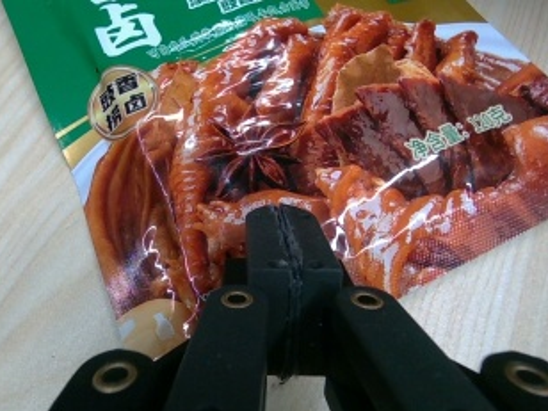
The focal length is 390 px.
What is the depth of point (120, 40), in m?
0.135
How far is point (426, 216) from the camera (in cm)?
11.2
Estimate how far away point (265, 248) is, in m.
0.080
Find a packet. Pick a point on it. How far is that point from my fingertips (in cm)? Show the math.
Where the fingertips would meet: at (276, 239), depth ≈ 11.4 cm
Packet: at (370, 114), depth ≈ 12.2 cm
Ahead = object depth − fingertip depth = 12.2 − 11.4 = 0.8 cm
Right of the fingertips ≈ 3.1 cm
Down from the fingertips ≈ -3.9 cm
Total distance = √(ahead² + right² + down²) = √(0.8² + 3.1² + (-3.9)²) = 5.0 cm
